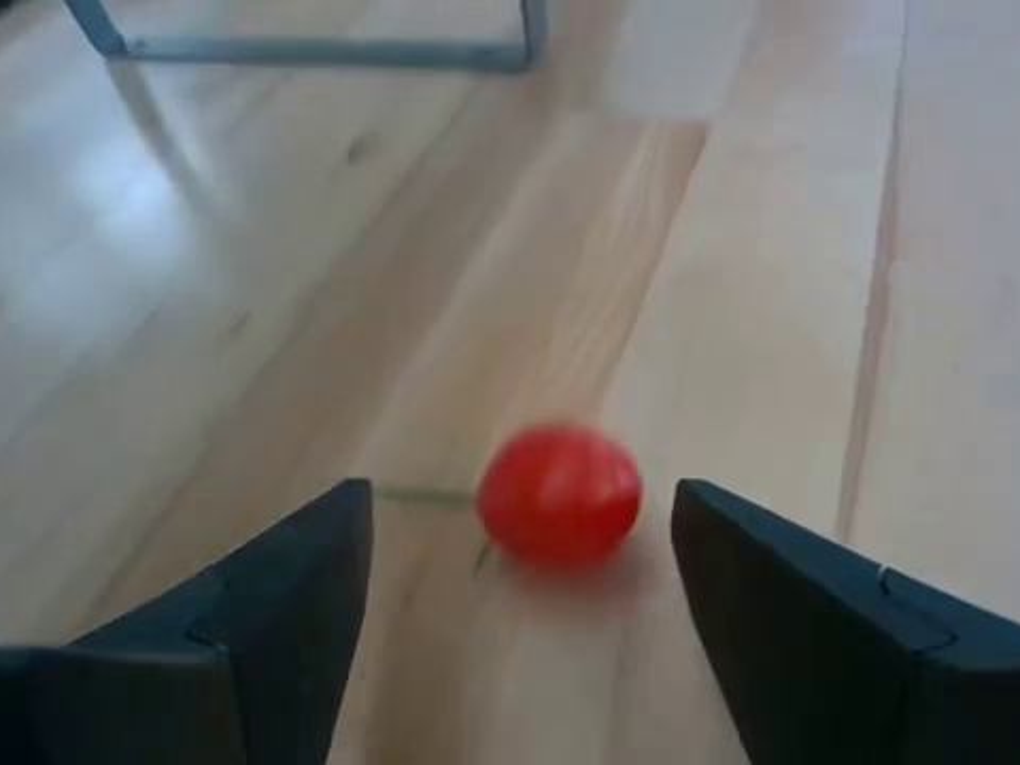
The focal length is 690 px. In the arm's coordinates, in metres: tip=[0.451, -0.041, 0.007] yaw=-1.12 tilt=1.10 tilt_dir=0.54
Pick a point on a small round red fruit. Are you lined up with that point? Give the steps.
Small round red fruit: pixel (562, 496)
Where the gripper would land if lowered vertically: (535, 508)
Gap right in the image: about 0.004 m
Gap up in the image: about -0.001 m
Image right, in the arm's axes = (cos(yaw), sin(yaw)) = (cos(-1.12), sin(-1.12)) = (0.436, -0.900)
Image up, in the arm's axes = (-sin(yaw), cos(yaw)) = (0.900, 0.436)
Move = gap right * image right + gap up * image up = 0.004 * (0.436, -0.900) + (-0.001) * (0.900, 0.436) = (0.001, -0.004) m
New position = tip + move = (0.451, -0.041) + (0.001, -0.004) = (0.452, -0.045) m
Length of the move = sqrt(0.001^2 + (-0.004)^2) = 0.004 m
Lined up (within 0.02 m)? 0.004 < 0.02, so yes
